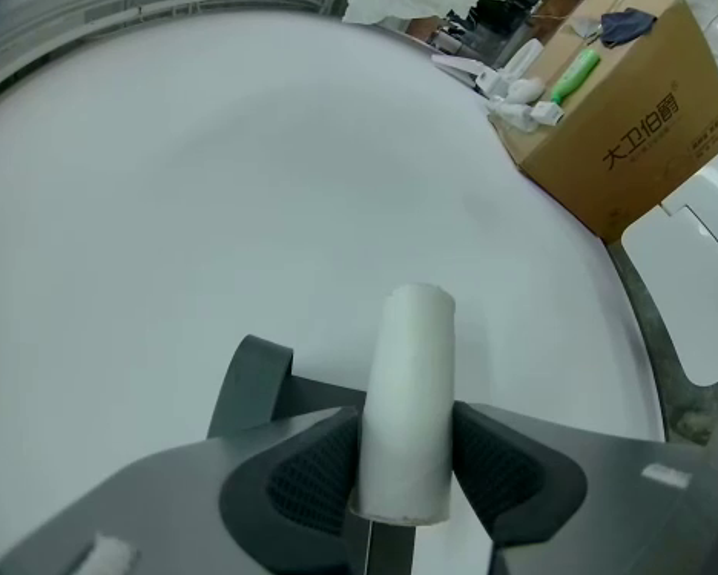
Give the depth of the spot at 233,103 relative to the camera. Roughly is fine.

312 millimeters

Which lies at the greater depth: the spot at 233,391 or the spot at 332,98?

The spot at 332,98

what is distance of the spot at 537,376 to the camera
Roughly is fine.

238 millimeters

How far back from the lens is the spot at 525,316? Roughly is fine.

281 millimeters

